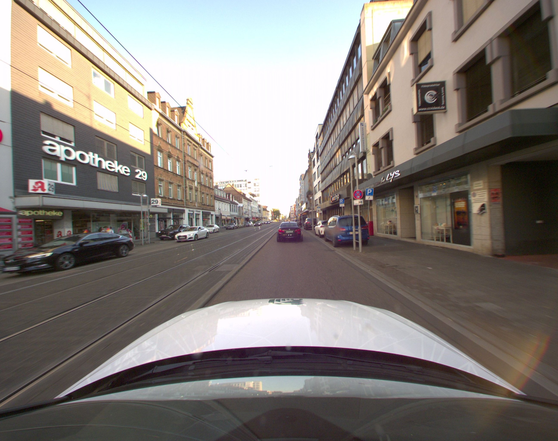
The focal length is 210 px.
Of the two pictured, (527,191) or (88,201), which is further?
(88,201)

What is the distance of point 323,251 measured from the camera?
10.4 metres

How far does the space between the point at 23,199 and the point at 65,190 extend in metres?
2.93

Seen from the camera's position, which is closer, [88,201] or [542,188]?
[542,188]

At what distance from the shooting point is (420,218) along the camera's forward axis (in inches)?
409

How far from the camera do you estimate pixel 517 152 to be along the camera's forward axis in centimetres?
590

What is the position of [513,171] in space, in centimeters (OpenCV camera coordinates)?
(758, -155, 686)

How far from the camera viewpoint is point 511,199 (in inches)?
269

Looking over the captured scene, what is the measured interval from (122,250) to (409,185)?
15.7 meters

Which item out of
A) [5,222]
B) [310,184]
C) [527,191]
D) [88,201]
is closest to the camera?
[527,191]

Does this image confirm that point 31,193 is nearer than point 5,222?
No

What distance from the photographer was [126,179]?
21361 mm

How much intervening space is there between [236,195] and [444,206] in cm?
7242

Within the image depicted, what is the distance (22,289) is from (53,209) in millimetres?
13529

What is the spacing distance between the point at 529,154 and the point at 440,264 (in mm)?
3811

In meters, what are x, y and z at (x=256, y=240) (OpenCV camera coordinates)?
(-1.97, 1.60, 15.79)

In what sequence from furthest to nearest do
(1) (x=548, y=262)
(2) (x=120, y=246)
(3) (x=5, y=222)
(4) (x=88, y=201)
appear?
(4) (x=88, y=201) → (3) (x=5, y=222) → (2) (x=120, y=246) → (1) (x=548, y=262)

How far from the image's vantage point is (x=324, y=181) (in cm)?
3726

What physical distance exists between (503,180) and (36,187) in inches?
924

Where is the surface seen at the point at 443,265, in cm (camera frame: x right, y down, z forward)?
(472, 134, 614)

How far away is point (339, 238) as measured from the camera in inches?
432

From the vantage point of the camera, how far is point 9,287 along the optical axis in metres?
5.62

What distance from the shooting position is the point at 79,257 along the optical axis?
28.7 feet
